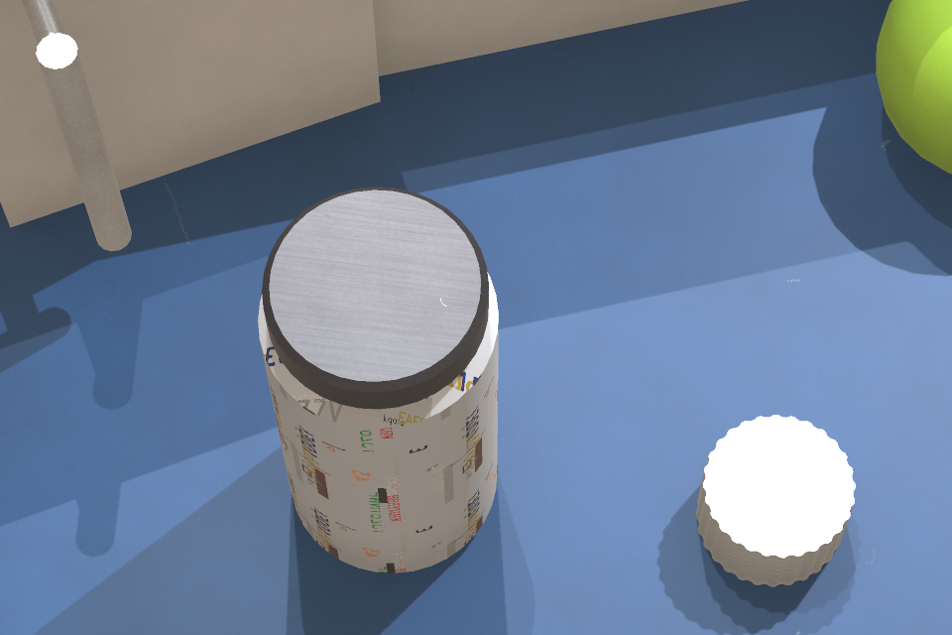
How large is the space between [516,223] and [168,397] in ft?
0.40

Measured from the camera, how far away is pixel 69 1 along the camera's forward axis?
687mm

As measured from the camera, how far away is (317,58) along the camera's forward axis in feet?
2.50

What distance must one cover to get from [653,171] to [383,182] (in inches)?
3.41

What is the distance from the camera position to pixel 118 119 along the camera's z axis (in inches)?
29.58

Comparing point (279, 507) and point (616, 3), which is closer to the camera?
point (279, 507)

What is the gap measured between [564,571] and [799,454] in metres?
0.08

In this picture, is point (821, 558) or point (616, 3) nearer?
point (821, 558)

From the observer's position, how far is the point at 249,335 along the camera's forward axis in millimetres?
771

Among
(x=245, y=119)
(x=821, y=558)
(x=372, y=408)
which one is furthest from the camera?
(x=245, y=119)

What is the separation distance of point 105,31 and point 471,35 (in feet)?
0.46

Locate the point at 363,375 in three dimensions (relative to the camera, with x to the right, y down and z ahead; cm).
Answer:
(-2.8, 1.4, 61.3)

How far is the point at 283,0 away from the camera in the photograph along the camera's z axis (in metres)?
0.73

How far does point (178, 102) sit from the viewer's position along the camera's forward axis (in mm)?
756

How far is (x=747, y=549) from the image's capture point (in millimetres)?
713

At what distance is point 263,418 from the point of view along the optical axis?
0.76m

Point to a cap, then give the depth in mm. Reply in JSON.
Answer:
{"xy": [774, 500], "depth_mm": 720}

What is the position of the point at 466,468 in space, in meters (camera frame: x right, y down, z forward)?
(-0.003, 0.042, 0.681)
